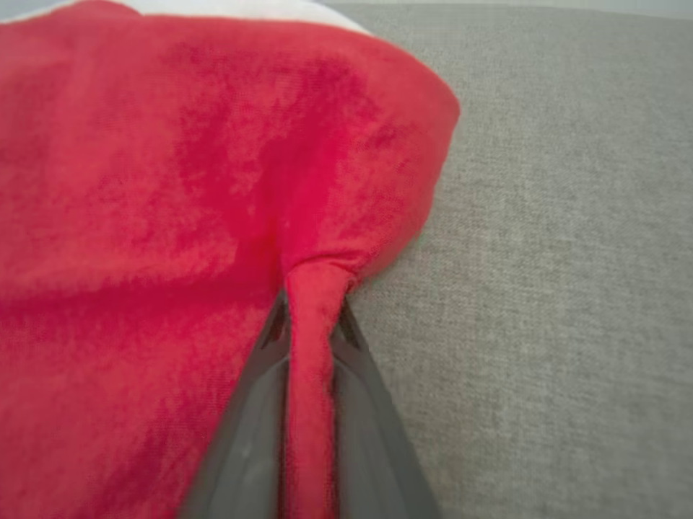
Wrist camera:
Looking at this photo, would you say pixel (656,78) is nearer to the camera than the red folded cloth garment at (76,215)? No.
